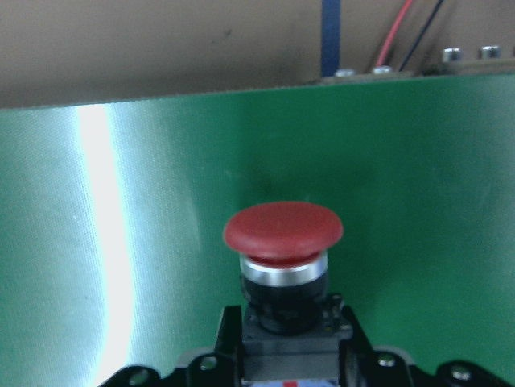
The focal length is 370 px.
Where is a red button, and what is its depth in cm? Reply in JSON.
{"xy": [278, 233], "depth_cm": 12.8}
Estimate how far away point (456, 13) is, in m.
0.200
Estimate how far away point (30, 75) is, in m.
0.213
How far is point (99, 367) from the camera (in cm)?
18.1
